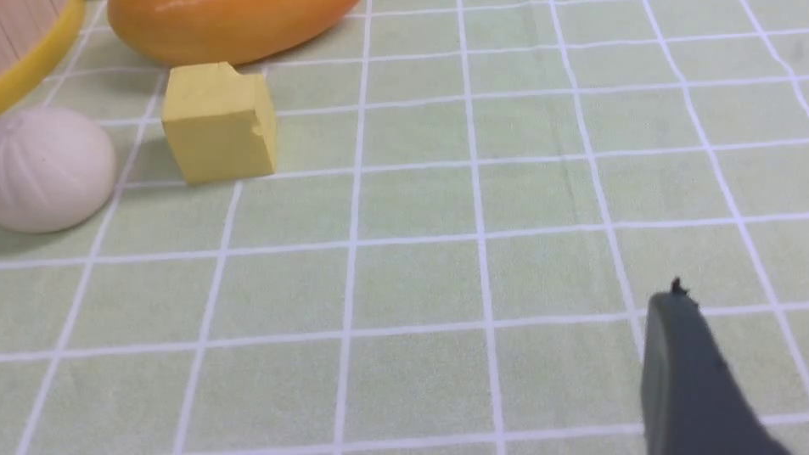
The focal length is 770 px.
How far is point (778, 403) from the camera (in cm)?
23.7
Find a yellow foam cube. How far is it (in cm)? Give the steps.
Pixel: (219, 118)
Edges: (212, 64), (225, 179)
Span in the image = √((225 - 212)² + (179 - 64)²) = 116 px
Physical span ≈ 4.7 cm
Depth = focal length × physical span / span in the image = 770 × 4.7 / 116 = 31.2 cm
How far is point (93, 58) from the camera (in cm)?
38.7
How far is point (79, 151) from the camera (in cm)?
29.0
